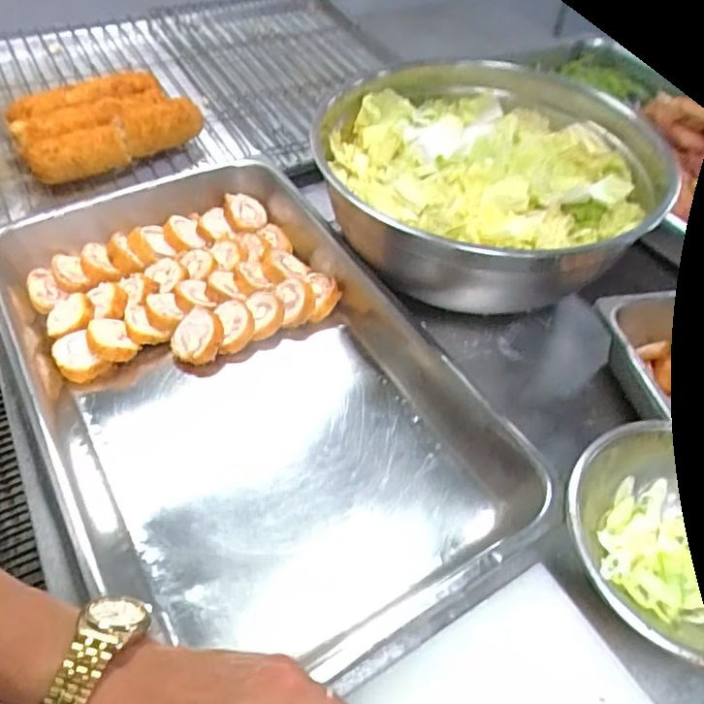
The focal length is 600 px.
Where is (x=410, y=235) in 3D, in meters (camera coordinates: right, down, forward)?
(0.051, -0.101, 0.514)

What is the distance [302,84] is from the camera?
91.6 cm

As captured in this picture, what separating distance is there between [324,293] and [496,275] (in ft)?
0.60

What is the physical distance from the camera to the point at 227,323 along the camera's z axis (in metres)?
0.58

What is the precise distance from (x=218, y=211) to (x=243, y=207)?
30 mm

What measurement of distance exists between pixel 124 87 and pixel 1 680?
738mm

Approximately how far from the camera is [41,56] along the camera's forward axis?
97.4 cm

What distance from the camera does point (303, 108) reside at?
0.91 m

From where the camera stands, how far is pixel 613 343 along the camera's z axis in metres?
0.62

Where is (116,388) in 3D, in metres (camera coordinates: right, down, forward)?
(-0.227, 0.035, 0.577)

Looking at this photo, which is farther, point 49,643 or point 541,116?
point 541,116

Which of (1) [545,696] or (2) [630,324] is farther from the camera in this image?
(2) [630,324]

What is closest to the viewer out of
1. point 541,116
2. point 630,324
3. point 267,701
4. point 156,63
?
point 267,701

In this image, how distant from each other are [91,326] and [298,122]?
1.395 ft

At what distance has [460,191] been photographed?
0.62m

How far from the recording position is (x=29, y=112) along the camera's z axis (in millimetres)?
725

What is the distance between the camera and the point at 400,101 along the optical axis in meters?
0.71

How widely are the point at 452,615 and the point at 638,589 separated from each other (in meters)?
0.15

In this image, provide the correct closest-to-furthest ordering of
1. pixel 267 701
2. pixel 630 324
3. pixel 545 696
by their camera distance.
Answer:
pixel 267 701, pixel 545 696, pixel 630 324

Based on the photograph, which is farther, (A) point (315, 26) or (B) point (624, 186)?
(A) point (315, 26)

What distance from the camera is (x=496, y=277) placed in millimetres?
533

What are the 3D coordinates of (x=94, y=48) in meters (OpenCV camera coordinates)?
(-0.428, -0.503, 0.991)

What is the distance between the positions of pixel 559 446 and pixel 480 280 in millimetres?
167
